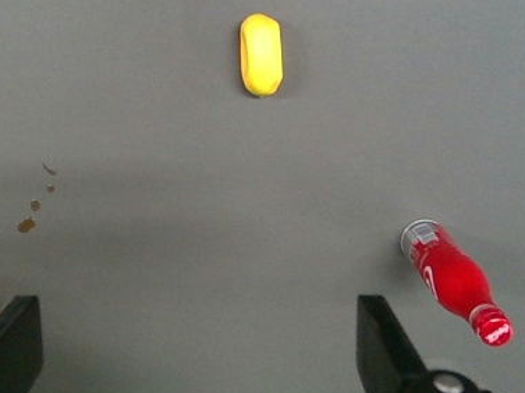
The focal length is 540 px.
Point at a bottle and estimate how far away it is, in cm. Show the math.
Position in the image: (450, 273)
Edge pixels: (439, 301), (476, 265)
Apparent size = sqrt((476 - 439)^2 + (301 - 265)^2) = 52 px
True size: about 5.0 cm
Depth = focal length * true size / apparent size = 540 * 5.0 / 52 = 51.9 cm
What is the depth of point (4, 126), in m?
0.60
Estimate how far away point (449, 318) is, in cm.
63.6
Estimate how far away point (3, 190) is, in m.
0.61
